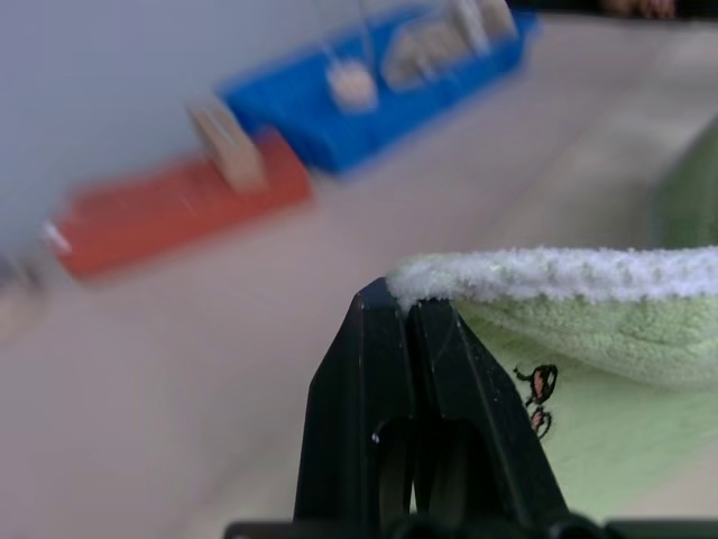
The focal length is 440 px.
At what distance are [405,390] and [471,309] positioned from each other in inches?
1.10

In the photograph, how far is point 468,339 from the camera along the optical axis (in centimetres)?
7.3

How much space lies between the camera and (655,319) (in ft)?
0.27

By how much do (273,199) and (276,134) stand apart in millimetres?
93

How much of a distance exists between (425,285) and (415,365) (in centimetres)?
1.6

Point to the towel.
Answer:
(585,313)

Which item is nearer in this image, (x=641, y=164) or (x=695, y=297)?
(x=695, y=297)

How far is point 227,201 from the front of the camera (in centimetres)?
41.5

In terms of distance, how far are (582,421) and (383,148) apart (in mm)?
405

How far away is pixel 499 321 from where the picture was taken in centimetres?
8.6

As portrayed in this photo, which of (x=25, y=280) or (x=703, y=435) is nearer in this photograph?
(x=703, y=435)

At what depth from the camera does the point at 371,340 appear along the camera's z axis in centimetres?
7.1

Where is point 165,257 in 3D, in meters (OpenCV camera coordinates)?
(-0.185, -0.013, 0.424)

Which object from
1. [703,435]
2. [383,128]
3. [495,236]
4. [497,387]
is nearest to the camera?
[497,387]

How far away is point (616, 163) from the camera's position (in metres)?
0.40

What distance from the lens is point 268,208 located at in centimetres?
43.1

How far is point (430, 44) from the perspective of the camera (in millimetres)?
577

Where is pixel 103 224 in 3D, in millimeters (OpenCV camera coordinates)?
(-230, -43, 398)
